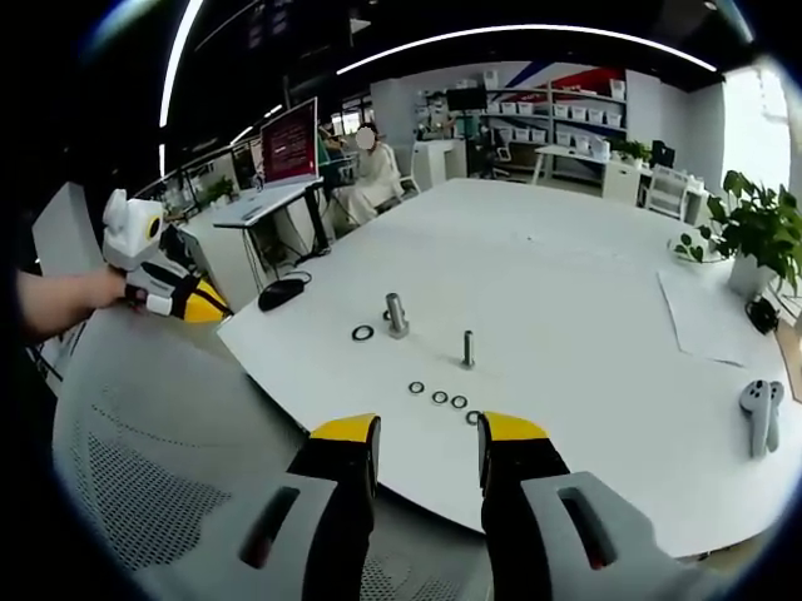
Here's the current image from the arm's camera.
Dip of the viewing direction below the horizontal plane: 37°
